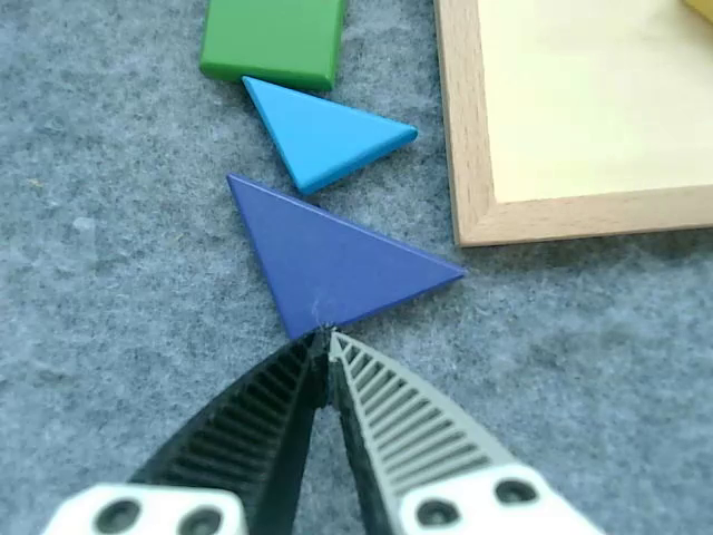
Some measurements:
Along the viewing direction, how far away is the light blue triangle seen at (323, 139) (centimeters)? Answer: About 12.7 cm
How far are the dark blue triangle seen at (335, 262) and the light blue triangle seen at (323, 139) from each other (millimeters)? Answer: About 31 mm
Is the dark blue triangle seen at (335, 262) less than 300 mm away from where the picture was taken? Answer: Yes
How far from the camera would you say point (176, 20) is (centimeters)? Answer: About 13.9 cm
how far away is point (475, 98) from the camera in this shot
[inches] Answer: About 4.9 in
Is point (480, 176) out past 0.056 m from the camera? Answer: Yes
